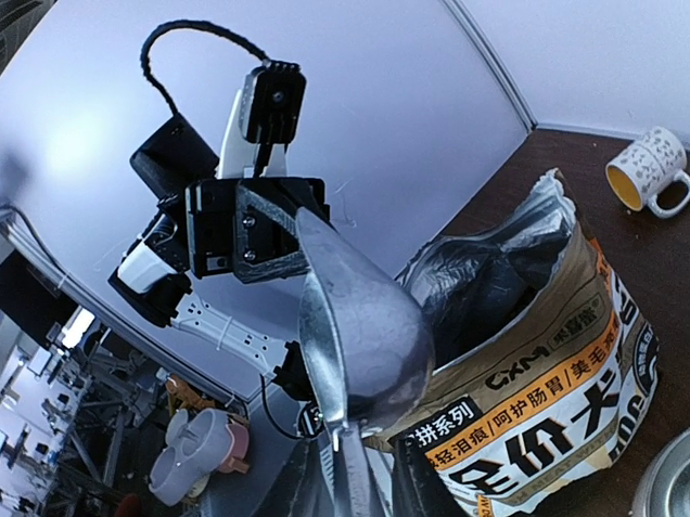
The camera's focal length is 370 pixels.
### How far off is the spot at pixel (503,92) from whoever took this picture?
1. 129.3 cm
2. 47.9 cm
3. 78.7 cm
3

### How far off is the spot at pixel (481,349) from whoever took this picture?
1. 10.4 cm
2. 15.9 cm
2

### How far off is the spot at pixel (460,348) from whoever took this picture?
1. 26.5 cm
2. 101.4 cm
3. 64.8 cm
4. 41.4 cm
1

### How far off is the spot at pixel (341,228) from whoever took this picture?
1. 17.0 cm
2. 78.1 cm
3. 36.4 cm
2

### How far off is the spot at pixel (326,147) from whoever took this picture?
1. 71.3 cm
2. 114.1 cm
1

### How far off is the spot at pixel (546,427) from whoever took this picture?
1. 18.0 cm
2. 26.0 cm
1

